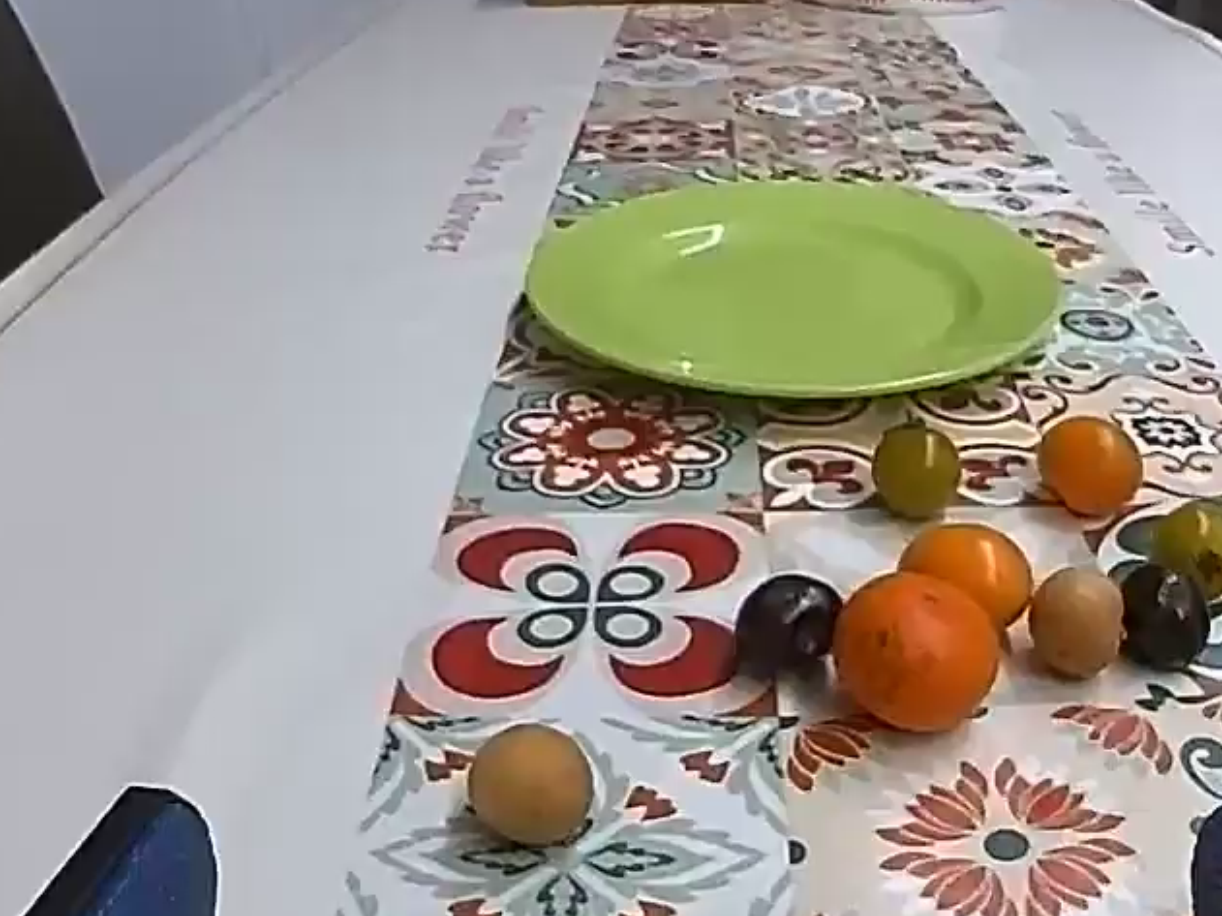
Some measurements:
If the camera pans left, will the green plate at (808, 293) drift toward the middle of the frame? No
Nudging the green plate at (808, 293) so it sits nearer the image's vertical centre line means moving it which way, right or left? Left
